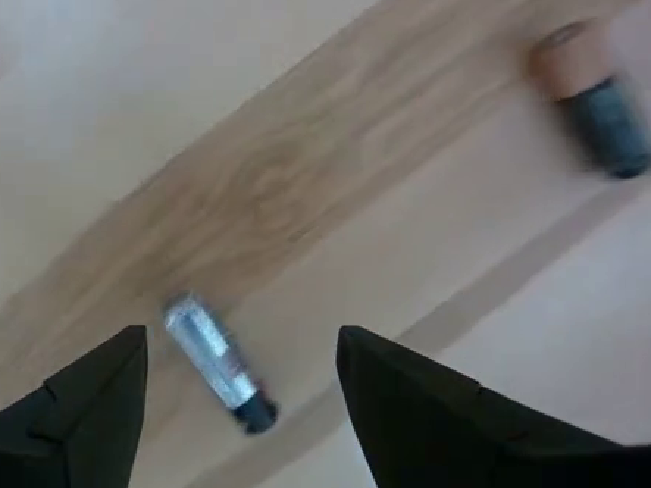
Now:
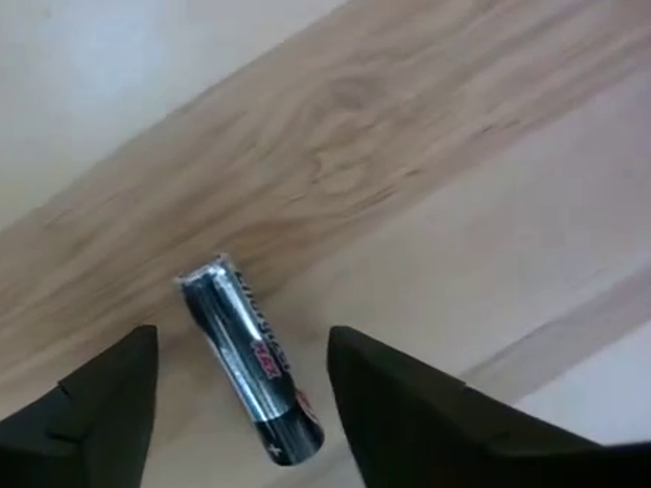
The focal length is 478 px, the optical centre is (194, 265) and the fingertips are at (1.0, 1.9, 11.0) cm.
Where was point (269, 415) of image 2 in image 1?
[238, 402]
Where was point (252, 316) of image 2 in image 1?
[217, 336]
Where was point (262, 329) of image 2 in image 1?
[226, 343]
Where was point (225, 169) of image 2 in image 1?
[184, 224]
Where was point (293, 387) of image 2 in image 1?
[252, 380]
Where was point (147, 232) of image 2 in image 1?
[131, 278]
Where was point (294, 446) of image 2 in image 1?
[258, 421]
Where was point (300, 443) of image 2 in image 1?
[262, 418]
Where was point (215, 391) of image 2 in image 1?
[195, 386]
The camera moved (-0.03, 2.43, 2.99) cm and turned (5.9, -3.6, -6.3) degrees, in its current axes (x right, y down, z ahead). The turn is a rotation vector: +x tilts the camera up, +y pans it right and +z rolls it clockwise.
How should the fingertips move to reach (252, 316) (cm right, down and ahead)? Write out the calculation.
Same point in image 1: (217, 336)
Lens distortion: small
With the camera's turn undone = (217, 336) rotated by (-5.9, 3.6, 6.3) degrees = (237, 391)
Disparity in y = 391 - 316 = 75 px
Pixels from centre = 391 - 265 = 126 px
Depth = (focal length * move down - pixels from centre * move ahead) / disparity = (478 * 2.43 - 126 * 2.99) / 75 = (1161.54 - 376.74) / 75 = 784.8 / 75 = 10.5 cm
Right of the camera = (x - centre x) * depth / focal length = (252 - 194) * 10.5 / 478 = 1.3 cm
Down from the camera = (y - centre y) * depth / focal length = (316 - 265) * 10.5 / 478 = 1.1 cm
From the fingertips = (right, down, depth) - fingertips = (1.3, 1.1, 10.5) - (1.0, 1.9, 11.0) = (0.3, -0.8, -0.5) cm
Between the fingers? yes
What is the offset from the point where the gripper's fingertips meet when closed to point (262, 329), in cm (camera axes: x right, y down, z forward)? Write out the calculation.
Same point in image 1: (226, 343)
Lens distortion: small
With the camera's turn undone = (226, 343) rotated by (-5.9, 3.6, 6.3) degrees = (246, 400)
Disparity in y = 400 - 329 = 71 px
Pixels from centre = 400 - 265 = 135 px
Depth = (focal length * move down - pixels from centre * move ahead) / disparity = (478 * 2.43 - 135 * 2.99) / 71 = (1161.54 - 403.65) / 71 = 757.89 / 71 = 10.7 cm
Right of the camera = (x - centre x) * depth / focal length = (262 - 194) * 10.7 / 478 = 1.5 cm
Down from the camera = (y - centre y) * depth / focal length = (329 - 265) * 10.7 / 478 = 1.4 cm
From the fingertips = (right, down, depth) - fingertips = (1.5, 1.4, 10.7) - (1.0, 1.9, 11.0) = (0.5, -0.5, -0.3) cm
Between the fingers? yes
